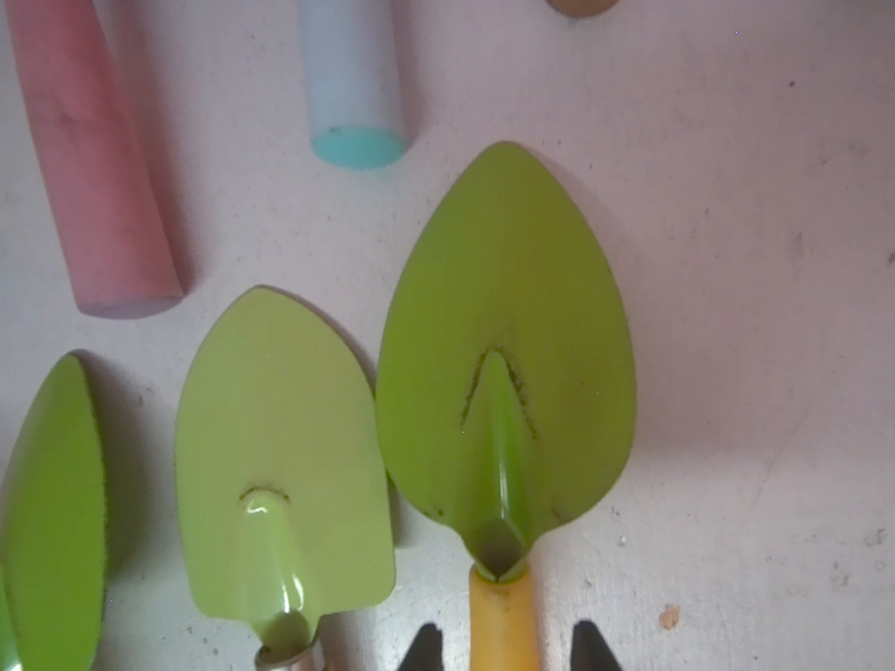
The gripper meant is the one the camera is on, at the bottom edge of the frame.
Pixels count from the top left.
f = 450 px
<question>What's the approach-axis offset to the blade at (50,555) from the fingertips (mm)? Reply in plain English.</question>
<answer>Looking down the gripper's axis, the fingertips are behind the blade at (50,555) by 36 mm.</answer>
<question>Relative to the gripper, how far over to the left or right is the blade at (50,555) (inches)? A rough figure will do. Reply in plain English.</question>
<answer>To be in line with the blade at (50,555), the fingertips should slide 5 in to the left.</answer>
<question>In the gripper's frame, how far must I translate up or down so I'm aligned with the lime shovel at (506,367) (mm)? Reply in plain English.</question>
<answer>The up/down offset of the lime shovel at (506,367) from the tool axis, in the tool frame, is 41 mm up.</answer>
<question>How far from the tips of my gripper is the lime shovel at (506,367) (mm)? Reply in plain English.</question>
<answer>The lime shovel at (506,367) lies roughly 60 mm from the fingertips.</answer>
